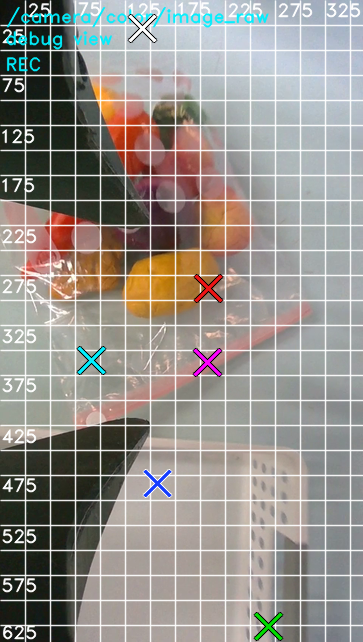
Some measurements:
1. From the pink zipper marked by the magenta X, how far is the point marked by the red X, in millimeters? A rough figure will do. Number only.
79
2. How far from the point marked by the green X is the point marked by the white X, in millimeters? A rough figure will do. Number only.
623
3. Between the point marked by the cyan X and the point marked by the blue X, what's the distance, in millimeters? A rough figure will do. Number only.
128
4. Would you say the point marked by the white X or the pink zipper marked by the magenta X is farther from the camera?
point marked by the white X
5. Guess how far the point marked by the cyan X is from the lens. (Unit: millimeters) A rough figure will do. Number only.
306
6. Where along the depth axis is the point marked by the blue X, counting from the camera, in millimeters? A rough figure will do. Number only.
297
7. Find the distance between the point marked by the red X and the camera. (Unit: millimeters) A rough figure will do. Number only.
300
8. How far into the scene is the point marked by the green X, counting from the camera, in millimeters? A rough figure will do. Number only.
247
